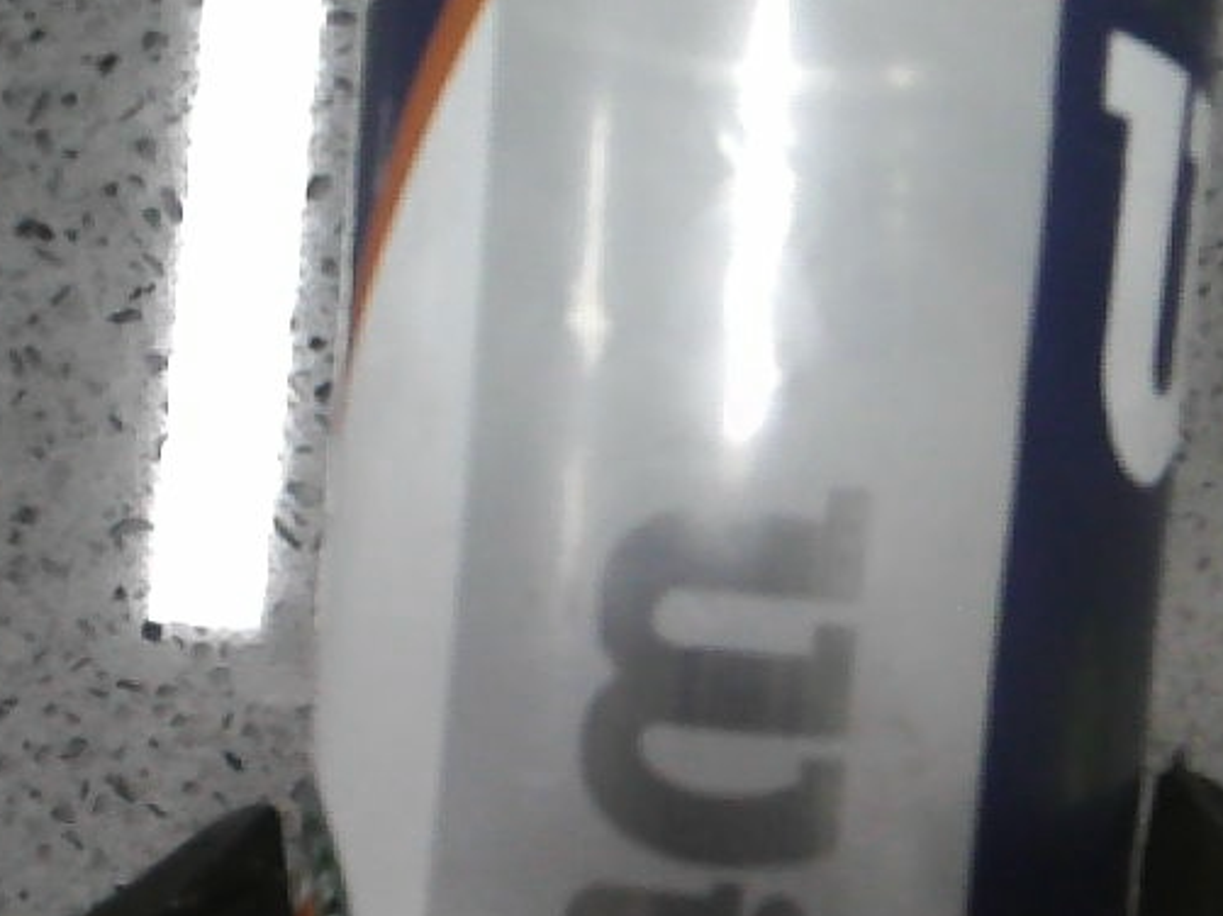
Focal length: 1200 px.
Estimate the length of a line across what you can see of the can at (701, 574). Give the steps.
Real span: about 5.9 cm
Edge pixels: (328, 566), (1156, 584)
Span in pixels = sqrt((1156 - 328)^2 + (584 - 566)^2) = 828 px
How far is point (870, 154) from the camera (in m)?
0.07
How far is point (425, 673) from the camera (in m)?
0.08
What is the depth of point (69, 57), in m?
0.13
